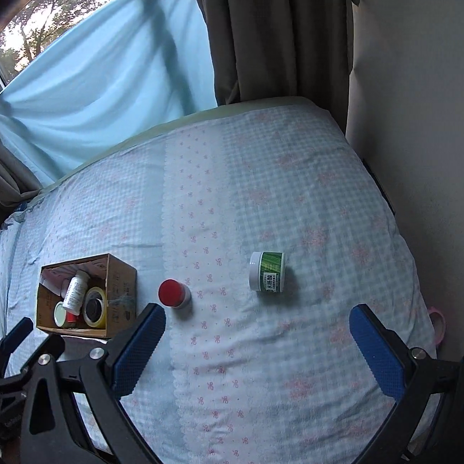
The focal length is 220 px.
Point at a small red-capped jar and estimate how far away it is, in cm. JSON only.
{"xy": [175, 295], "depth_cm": 37.5}
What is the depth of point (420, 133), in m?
0.373
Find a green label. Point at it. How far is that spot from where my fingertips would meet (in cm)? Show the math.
Where the fingertips would meet: at (257, 305), depth ≈ 12.9 cm
Green label: at (270, 271), depth ≈ 34.3 cm
Forward = object depth - fingertip depth = 34.3 - 12.9 = 21.4 cm
Right of the fingertips ≈ 2.2 cm
Down from the fingertips ≈ 0.6 cm
Distance = sqrt(forward^2 + right^2 + down^2) = sqrt(21.4^2 + 2.2^2 + 0.6^2) = 21.5 cm
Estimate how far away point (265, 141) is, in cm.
54.0
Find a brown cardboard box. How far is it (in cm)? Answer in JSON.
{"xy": [111, 274], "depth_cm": 35.5}
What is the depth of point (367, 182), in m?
0.466
